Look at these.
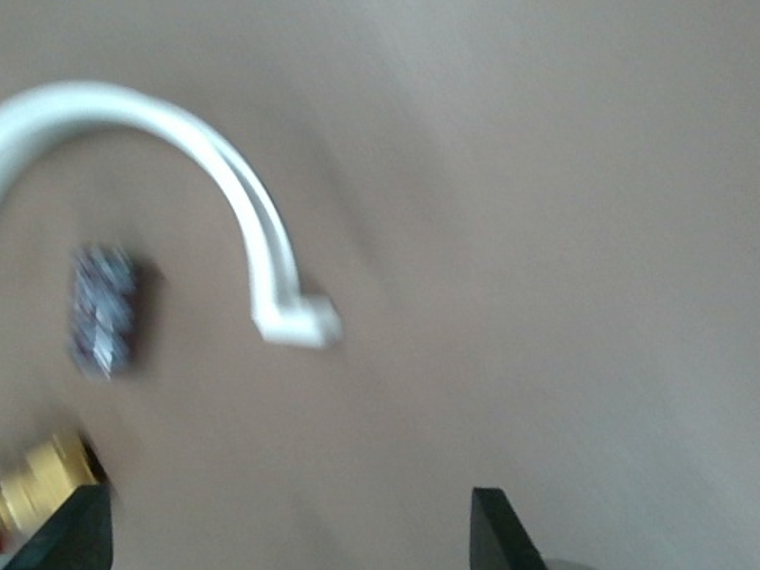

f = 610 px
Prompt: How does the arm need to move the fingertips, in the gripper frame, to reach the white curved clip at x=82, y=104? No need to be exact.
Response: Move 4 inches left, 5 inches up and 4 inches forward.

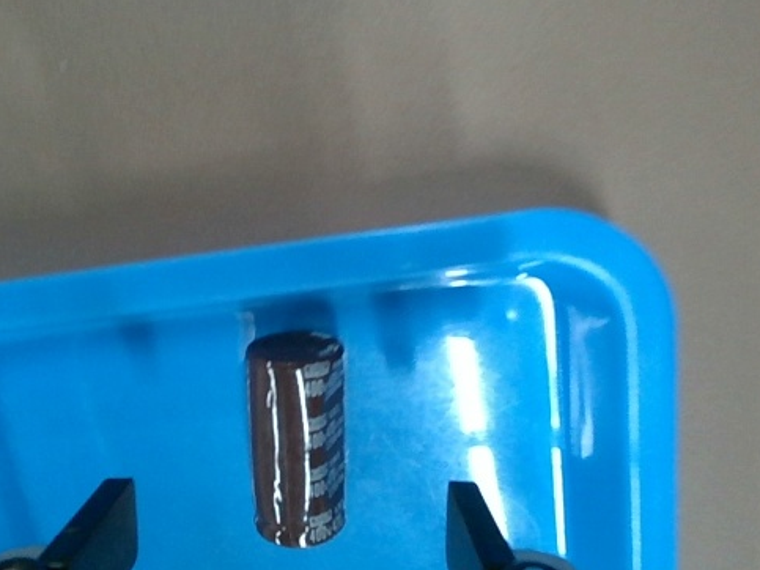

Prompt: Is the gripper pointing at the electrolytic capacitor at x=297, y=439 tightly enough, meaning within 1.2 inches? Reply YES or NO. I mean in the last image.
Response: YES.

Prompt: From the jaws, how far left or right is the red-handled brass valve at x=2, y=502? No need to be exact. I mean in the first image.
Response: For the red-handled brass valve at x=2, y=502: 5 inches left.

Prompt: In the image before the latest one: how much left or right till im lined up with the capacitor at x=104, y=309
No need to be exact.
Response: Maybe 3 inches left.

